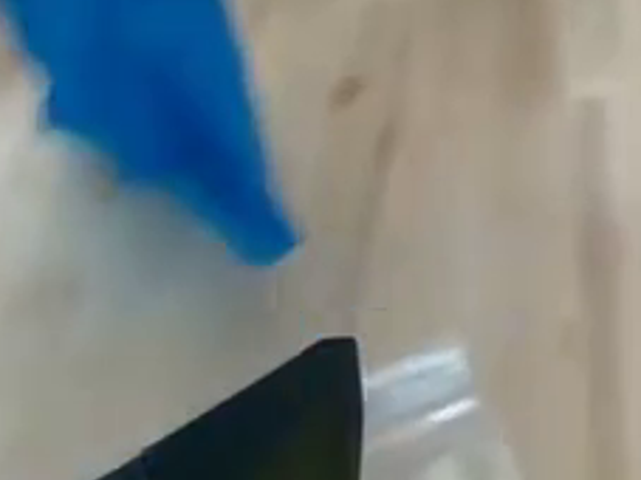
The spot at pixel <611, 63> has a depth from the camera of 47 centimeters.
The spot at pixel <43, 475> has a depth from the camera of 37 centimeters.
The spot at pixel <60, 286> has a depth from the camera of 43 centimeters.
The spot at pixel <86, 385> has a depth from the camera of 39 centimeters.
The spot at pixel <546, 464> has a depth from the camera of 32 centimeters.
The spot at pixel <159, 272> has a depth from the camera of 43 centimeters.
